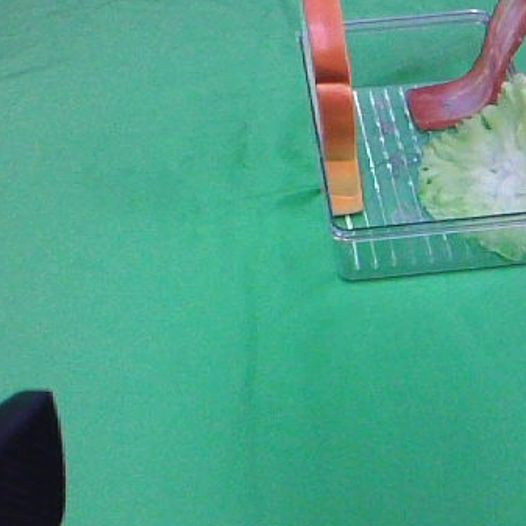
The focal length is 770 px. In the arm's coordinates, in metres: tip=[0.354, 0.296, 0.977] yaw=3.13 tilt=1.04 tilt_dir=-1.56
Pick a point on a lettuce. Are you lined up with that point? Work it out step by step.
Lettuce: at (490, 170)
Where the gripper would land, going straight down: below the picture
Error right in the picture ~ 0.116 m
Error up in the picture ~ 0.285 m
Picture right, in the arm's axes = (cos(yaw), sin(yaw)) = (cos(3.13), sin(3.13)) = (-1.000, 0.012)
Picture up, in the arm's axes = (-sin(yaw), cos(yaw)) = (-0.012, -1.000)
Move = error right * picture right + error up * picture up = 0.116 * (-1.000, 0.012) + 0.285 * (-0.012, -1.000) = (-0.119, -0.284) m
Target = tip + move = (0.354, 0.296) + (-0.119, -0.284) = (0.235, 0.012) m
Distance to move = sqrt((-0.119)**2 + (-0.284)**2) = 0.308 m
Lined up (within 0.02 m)? 0.308 >= 0.02, so no
